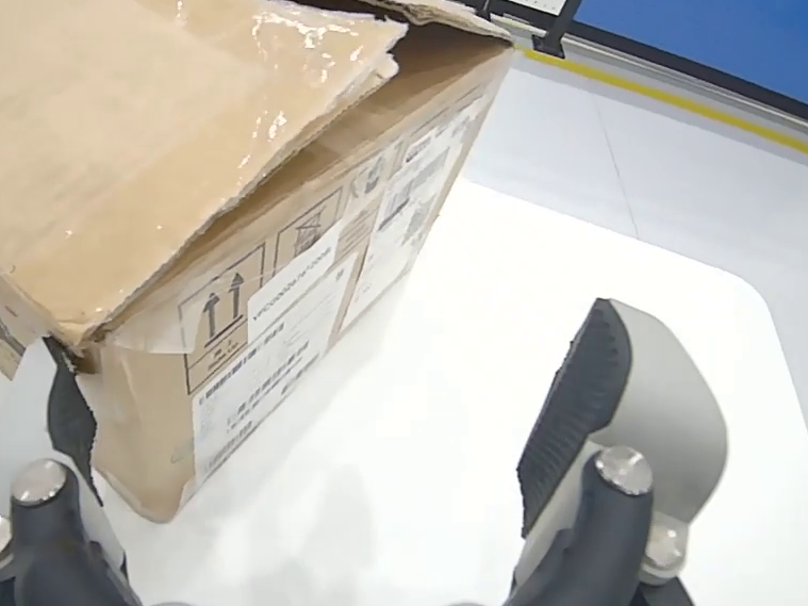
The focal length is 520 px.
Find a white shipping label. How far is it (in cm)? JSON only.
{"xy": [252, 387], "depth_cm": 22.6}
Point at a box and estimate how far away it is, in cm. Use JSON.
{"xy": [125, 113], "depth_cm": 14.5}
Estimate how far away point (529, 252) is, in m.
0.382
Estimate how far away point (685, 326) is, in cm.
36.7
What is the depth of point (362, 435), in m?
0.279
